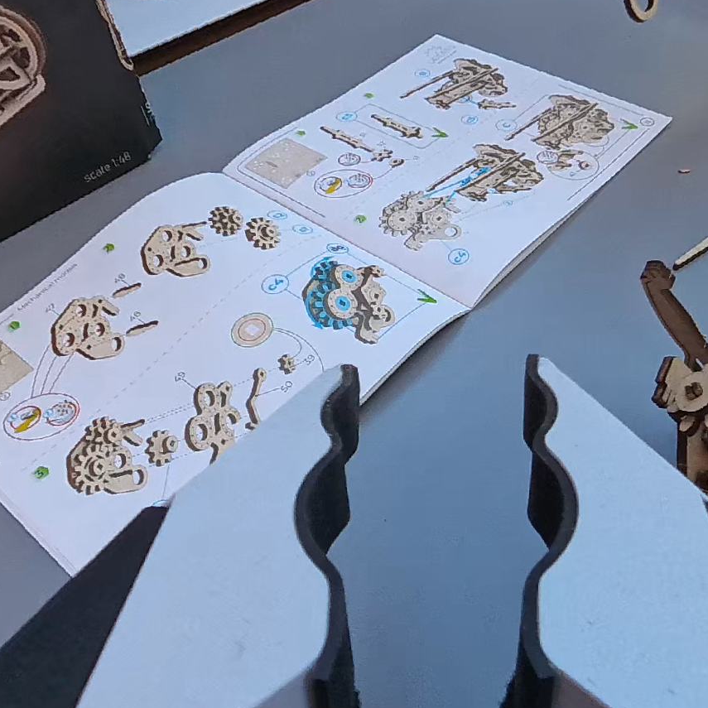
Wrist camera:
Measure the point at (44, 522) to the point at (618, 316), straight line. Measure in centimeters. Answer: approx 20.1 centimeters
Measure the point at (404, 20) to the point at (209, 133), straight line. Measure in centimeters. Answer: approx 14.0 centimeters
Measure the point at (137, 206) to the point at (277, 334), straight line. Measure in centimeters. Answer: approx 9.9 centimeters
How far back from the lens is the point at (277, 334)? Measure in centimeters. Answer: Close to 24.3 centimeters.
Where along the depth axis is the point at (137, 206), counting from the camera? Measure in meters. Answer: 0.300 meters from the camera.
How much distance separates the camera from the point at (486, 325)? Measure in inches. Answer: It's about 9.5 inches away.
